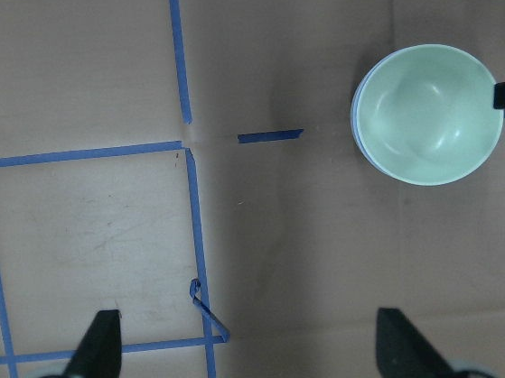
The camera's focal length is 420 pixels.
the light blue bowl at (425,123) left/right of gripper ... Right.
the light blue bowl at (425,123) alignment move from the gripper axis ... Right by 8.5 in; up by 2.7 in.
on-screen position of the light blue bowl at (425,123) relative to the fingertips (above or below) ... Above.
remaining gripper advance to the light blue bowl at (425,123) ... 12.2 in.
